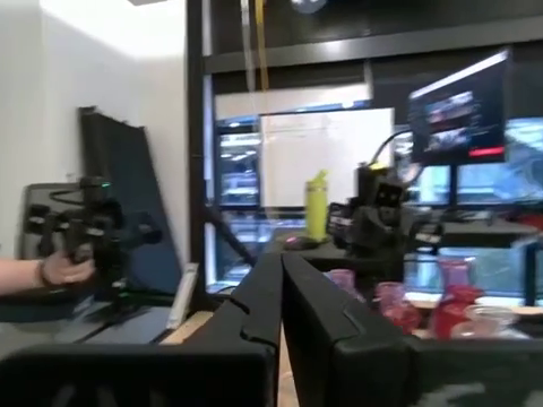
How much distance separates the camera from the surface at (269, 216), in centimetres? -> 366.1
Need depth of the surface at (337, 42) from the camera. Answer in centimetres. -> 314.7
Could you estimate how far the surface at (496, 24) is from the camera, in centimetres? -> 279.7
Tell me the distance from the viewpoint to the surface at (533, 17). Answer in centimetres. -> 273.0
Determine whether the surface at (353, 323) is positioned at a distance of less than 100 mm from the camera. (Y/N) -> Y.
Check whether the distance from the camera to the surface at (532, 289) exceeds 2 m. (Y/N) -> Y.
